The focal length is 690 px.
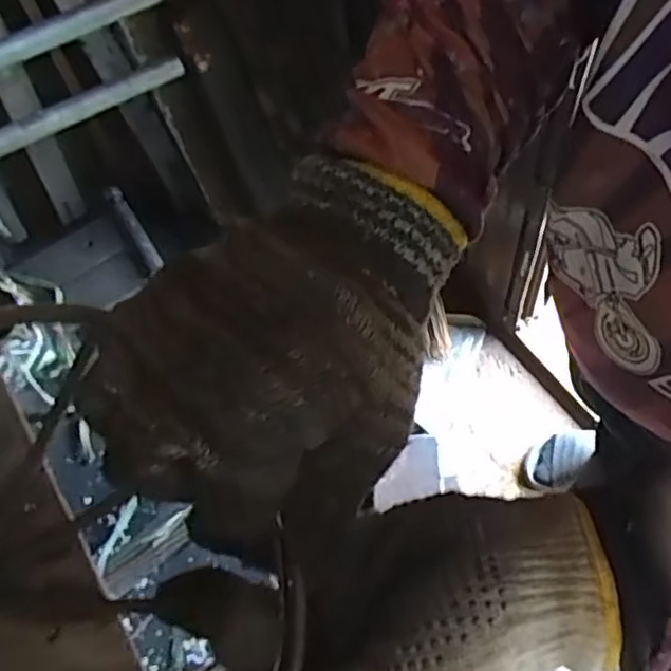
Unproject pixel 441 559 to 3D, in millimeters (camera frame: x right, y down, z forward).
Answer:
(40, 83, 253)

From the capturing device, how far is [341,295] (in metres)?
0.24

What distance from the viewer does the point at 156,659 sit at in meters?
0.79

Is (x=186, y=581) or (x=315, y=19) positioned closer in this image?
(x=186, y=581)

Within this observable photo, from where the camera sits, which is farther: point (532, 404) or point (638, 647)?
point (532, 404)

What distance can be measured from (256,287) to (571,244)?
168 mm

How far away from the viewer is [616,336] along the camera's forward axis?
1.056ft

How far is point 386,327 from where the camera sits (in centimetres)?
24.9

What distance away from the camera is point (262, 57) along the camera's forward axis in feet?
3.64

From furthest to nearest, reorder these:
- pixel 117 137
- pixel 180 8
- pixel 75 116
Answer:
pixel 117 137, pixel 180 8, pixel 75 116

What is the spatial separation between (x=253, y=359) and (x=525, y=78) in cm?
15.4

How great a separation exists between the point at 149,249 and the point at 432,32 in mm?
780

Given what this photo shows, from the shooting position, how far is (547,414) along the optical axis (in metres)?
1.22

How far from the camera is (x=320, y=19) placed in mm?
1123

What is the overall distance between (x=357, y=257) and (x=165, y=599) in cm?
14.3

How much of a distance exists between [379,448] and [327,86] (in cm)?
113.7

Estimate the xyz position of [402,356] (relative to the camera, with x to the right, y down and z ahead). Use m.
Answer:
(0.026, 0.008, 0.256)

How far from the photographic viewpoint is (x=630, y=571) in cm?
25.0

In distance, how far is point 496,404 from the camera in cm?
123.6

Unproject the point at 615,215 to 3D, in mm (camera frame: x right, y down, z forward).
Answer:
(127, -55, 300)

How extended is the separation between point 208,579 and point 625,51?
0.25 m

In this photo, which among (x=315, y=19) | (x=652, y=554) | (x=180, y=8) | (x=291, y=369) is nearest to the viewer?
(x=291, y=369)

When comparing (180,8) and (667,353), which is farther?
(180,8)
